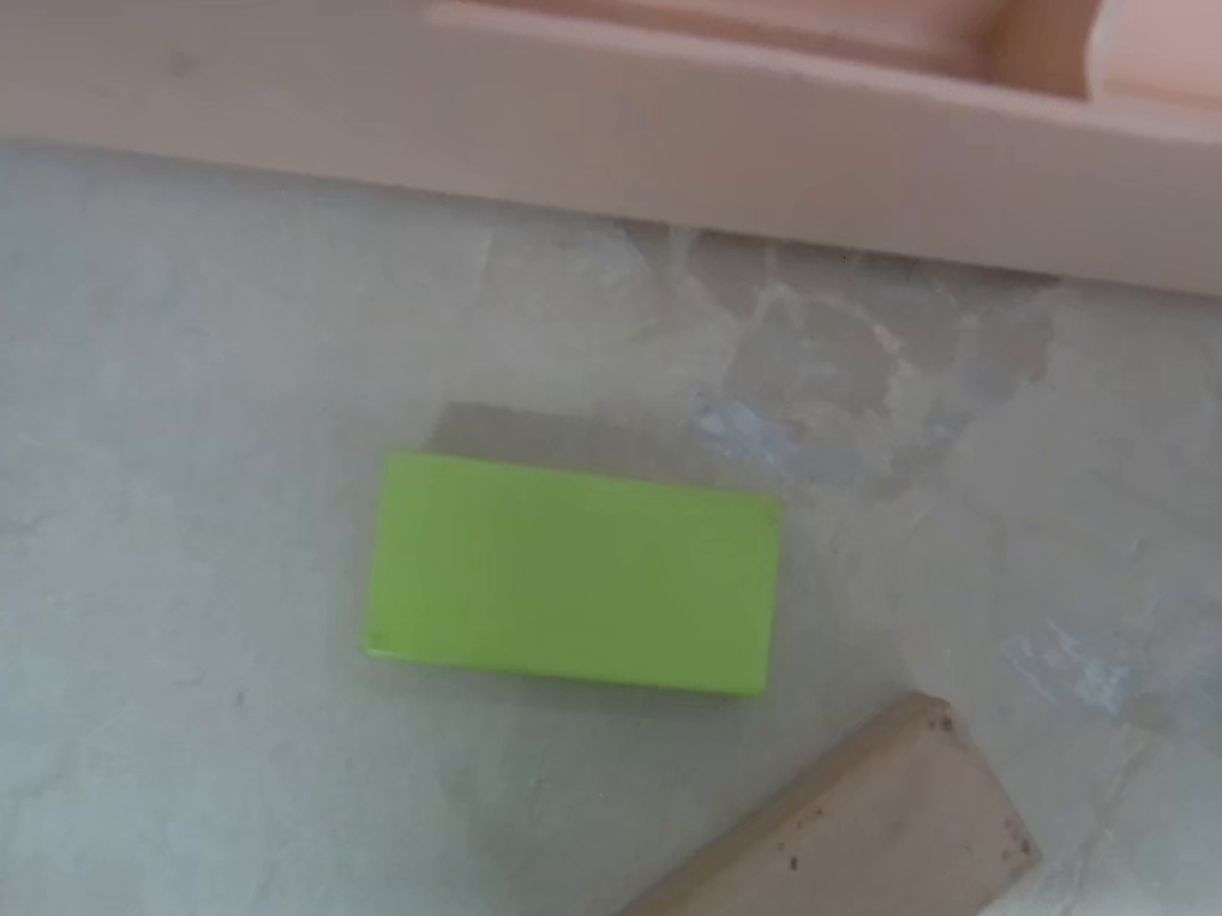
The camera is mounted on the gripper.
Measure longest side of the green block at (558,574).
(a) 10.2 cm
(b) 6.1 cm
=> b
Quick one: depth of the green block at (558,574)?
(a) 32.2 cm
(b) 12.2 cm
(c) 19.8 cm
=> b
